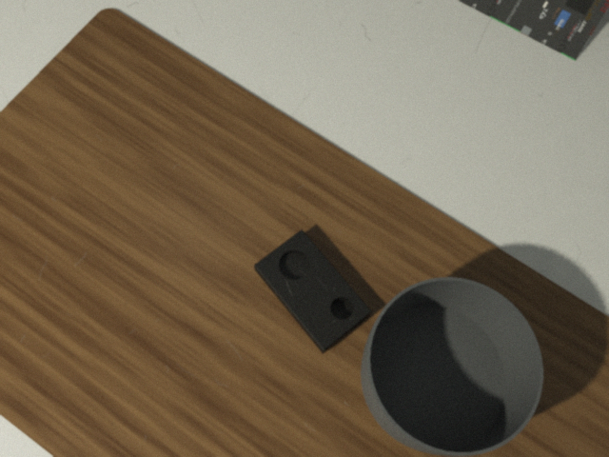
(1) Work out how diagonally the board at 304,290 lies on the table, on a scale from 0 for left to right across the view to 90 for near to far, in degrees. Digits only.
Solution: 51
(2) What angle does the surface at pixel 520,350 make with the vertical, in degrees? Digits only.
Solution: 2
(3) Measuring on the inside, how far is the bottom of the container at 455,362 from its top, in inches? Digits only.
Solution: 1.8
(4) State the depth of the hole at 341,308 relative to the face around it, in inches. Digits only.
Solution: 0.3
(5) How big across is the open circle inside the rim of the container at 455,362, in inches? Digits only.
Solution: 3.2
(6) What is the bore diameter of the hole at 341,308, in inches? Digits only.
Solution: 0.5
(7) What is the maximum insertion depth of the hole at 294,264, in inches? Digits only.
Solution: 0.2
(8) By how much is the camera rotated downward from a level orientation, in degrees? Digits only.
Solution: 70
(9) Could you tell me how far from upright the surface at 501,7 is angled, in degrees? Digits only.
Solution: 66
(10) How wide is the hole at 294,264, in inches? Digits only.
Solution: 0.7
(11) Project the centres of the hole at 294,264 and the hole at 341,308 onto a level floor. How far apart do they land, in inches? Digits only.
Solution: 1.4
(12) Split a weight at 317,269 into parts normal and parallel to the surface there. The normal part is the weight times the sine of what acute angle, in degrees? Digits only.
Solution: 90
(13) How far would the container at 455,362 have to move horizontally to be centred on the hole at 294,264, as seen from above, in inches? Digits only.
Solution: 3.8
